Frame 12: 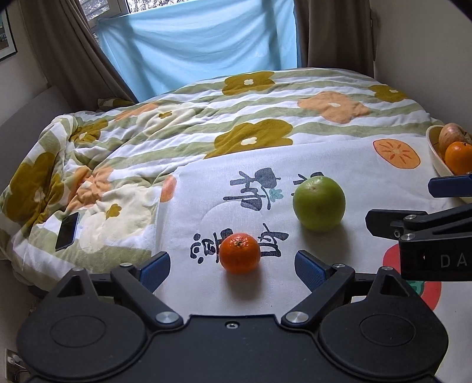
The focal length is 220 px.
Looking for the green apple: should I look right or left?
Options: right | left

right

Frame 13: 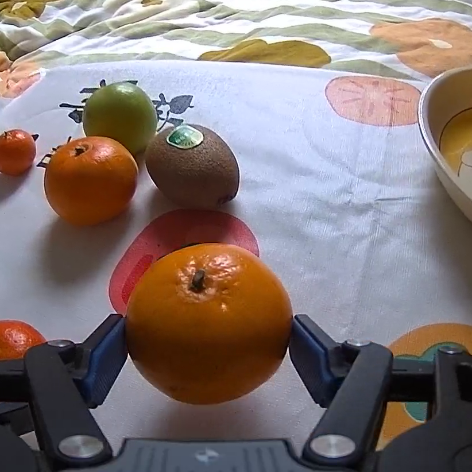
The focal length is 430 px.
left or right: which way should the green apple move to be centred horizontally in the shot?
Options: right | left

right

